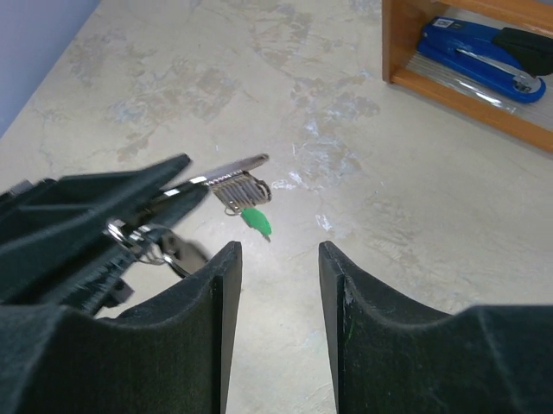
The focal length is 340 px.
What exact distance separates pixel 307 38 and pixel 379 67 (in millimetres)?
122

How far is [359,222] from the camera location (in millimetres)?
404

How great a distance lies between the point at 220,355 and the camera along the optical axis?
0.314 feet

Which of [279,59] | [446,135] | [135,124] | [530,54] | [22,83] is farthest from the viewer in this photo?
[22,83]

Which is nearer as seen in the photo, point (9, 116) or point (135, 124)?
point (135, 124)

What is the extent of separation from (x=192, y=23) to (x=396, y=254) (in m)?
0.501

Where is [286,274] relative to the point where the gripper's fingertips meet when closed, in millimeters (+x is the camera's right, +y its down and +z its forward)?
(6, 61, 261)

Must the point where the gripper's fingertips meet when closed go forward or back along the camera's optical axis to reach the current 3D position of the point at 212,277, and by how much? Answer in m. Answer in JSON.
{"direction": "back", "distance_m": 0.050}

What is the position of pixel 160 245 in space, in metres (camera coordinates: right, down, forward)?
(-0.049, 0.014, 0.137)

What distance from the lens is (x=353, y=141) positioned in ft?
1.423

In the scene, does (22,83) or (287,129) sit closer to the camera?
(287,129)

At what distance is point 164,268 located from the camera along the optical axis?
18.02 inches

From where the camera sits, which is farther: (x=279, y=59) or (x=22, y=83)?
(x=22, y=83)

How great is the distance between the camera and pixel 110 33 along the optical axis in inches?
24.54

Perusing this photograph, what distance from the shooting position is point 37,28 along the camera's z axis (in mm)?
626

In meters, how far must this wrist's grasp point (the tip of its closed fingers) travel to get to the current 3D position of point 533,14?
0.272

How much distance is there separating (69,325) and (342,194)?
0.398m

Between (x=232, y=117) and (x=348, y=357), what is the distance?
17.96 inches

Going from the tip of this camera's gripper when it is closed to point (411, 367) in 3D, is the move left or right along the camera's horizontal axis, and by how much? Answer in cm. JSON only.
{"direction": "right", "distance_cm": 2.1}

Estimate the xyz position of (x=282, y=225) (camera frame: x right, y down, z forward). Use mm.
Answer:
(0, 18, 430)

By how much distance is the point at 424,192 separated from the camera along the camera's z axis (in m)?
0.393

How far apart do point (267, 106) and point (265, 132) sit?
4.1 cm

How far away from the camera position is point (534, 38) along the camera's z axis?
0.339 metres

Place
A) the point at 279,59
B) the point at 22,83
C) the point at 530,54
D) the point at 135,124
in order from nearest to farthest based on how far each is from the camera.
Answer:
the point at 530,54
the point at 279,59
the point at 135,124
the point at 22,83

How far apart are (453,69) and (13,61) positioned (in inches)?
29.28

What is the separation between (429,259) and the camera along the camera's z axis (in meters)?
0.372

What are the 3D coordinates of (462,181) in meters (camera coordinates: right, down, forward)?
(0.206, -0.034, 0.385)
